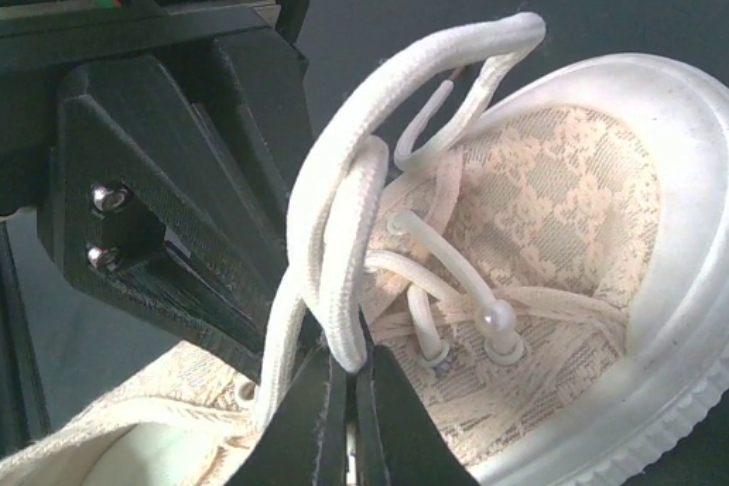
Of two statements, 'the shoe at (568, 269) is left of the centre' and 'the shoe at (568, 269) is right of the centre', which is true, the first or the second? the second
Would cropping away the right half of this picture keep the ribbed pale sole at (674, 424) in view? no
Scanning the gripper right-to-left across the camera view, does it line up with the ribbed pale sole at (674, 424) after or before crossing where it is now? before
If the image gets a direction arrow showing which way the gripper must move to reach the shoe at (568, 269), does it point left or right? right
